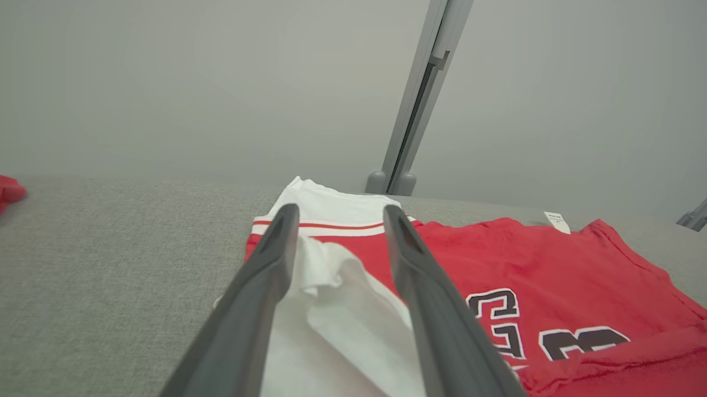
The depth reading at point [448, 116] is 0.602 meters.
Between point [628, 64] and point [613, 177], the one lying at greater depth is point [613, 177].
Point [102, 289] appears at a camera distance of 0.185 meters.
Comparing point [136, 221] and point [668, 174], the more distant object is point [668, 174].
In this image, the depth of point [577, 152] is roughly 0.694 meters.
